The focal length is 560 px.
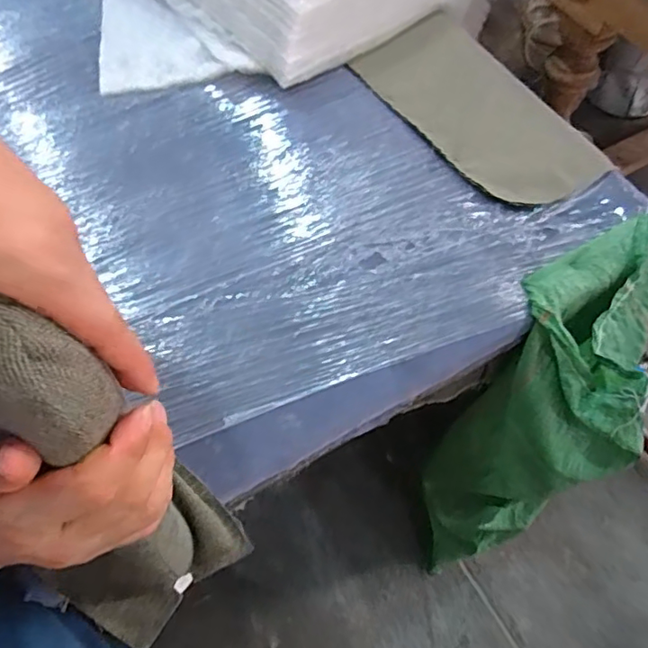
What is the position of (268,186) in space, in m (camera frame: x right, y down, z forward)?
(-0.077, -0.191, 0.805)

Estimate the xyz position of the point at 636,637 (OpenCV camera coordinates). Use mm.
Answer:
(619, 621, 1044)

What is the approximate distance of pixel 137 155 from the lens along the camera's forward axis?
2.684 ft

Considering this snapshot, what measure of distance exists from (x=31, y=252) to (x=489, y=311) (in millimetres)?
560

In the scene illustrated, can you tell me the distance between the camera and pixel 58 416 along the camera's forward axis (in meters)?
0.242

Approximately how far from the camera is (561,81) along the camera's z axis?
3.870 ft

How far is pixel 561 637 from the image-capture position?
3.428 ft

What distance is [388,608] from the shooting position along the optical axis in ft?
3.484

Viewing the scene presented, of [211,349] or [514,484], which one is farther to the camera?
[514,484]

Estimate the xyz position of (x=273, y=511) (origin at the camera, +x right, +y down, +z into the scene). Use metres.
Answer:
(-0.109, 0.406, 1.177)

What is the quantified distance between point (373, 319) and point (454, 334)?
0.101 m

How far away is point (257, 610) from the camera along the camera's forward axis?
3.488 feet

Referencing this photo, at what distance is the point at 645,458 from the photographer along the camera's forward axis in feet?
3.911

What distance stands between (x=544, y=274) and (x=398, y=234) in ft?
0.638

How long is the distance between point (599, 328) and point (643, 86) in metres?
1.386

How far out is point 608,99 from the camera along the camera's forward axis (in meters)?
1.811

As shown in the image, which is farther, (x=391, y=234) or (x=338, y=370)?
(x=391, y=234)

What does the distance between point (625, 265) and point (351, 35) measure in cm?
54.5

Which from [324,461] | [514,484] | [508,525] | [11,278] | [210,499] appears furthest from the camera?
[324,461]

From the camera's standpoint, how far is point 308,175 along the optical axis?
81.0 centimetres

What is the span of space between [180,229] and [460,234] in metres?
0.372

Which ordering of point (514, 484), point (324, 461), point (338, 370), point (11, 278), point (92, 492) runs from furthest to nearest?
point (324, 461), point (514, 484), point (338, 370), point (92, 492), point (11, 278)

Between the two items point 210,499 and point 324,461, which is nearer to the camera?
point 210,499
